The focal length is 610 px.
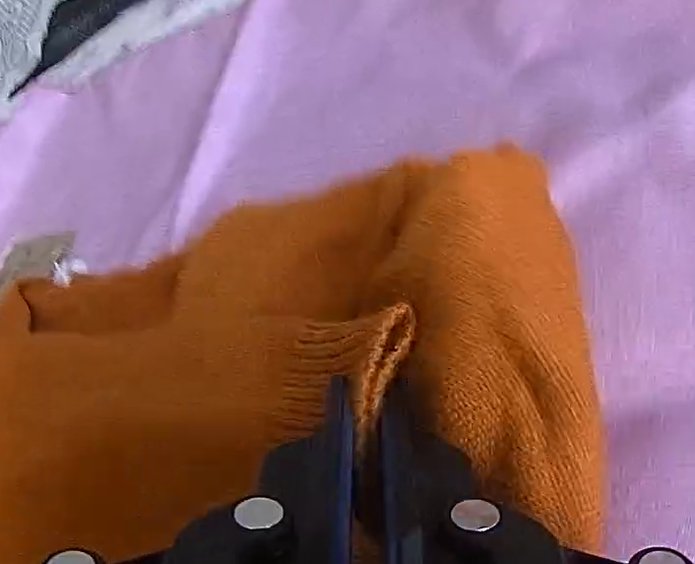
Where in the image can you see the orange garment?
[87, 418]

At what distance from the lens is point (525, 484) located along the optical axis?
92 millimetres

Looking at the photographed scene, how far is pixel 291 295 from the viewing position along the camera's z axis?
0.514 feet

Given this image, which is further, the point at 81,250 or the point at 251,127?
the point at 81,250

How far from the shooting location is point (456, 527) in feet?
0.25

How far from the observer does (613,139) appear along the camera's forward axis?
13.7 centimetres

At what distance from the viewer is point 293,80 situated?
0.23m

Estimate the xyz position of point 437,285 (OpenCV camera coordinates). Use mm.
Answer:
(17, 1, 113)

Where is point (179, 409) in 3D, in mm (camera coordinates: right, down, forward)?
(-43, 33, 152)

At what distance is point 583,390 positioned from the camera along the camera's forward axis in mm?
98

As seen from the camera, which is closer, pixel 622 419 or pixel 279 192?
pixel 622 419

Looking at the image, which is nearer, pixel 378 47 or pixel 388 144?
pixel 388 144

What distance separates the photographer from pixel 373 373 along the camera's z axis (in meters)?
0.11

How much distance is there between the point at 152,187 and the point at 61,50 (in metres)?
0.41

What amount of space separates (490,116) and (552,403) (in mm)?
98

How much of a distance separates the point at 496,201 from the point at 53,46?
1.929ft

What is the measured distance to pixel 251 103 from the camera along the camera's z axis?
0.24m

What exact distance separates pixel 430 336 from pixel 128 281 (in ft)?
0.44
